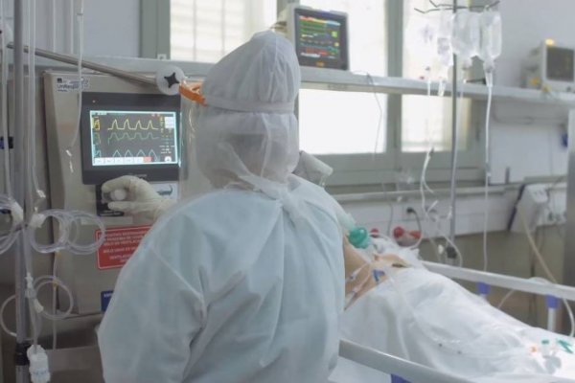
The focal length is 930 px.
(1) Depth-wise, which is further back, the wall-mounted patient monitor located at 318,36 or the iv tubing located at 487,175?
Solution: iv tubing
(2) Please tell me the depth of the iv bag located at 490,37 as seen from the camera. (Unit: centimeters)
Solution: 346.1
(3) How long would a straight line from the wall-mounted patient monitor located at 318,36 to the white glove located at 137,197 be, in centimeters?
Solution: 105.6
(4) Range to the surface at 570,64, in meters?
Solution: 4.155
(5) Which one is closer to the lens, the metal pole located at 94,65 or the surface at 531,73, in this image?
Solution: metal pole located at 94,65
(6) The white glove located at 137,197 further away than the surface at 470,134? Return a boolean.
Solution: False
